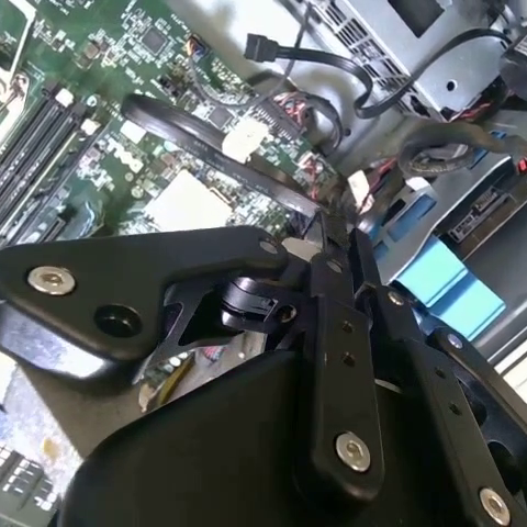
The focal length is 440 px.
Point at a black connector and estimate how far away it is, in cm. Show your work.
Position in the image: (262, 49)
Edges: (246, 46), (278, 52)
Apparent size = √((278 - 246)² + (52 - 46)²) = 33 px
Physical size ≈ 1.8 cm
Distance = focal length × physical size / apparent size = 440 × 1.8 / 33 = 24.0 cm
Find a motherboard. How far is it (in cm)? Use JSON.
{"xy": [67, 170], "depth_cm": 28.6}
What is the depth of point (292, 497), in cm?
6.1
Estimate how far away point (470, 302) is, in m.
0.208
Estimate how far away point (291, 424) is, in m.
0.072
